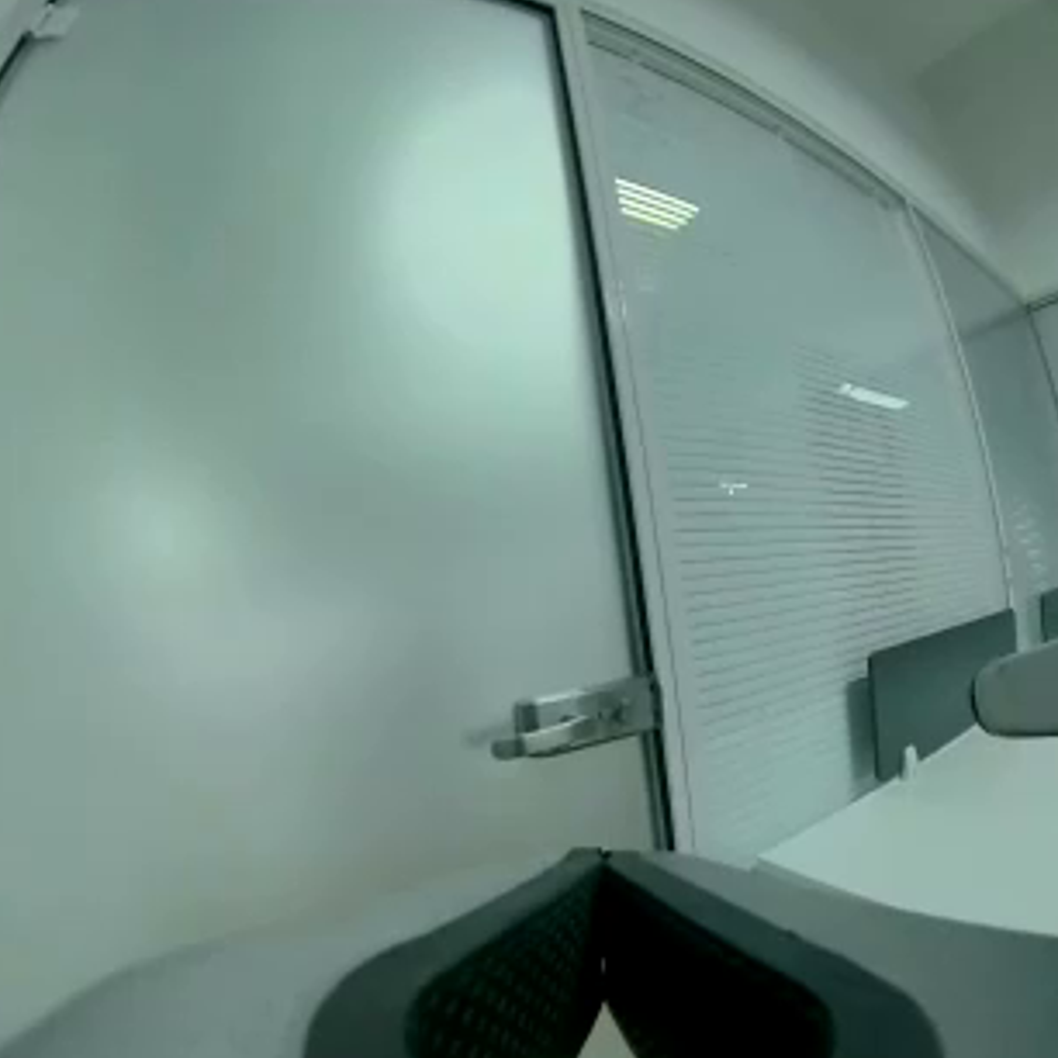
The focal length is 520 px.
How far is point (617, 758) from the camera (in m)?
0.609
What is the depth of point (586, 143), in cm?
68.0
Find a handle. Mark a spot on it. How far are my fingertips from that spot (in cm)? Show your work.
Where the fingertips would meet: pixel (624, 843), depth ≈ 11.0 cm
Handle: pixel (579, 727), depth ≈ 56.3 cm
Forward = object depth - fingertip depth = 56.3 - 11.0 = 45.3 cm
Right of the fingertips ≈ -1.9 cm
Down from the fingertips ≈ 8.3 cm
Total distance = √(forward² + right² + down²) = √(45.3² + (-1.9)² + 8.3²) = 46.1 cm
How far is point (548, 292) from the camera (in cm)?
62.7
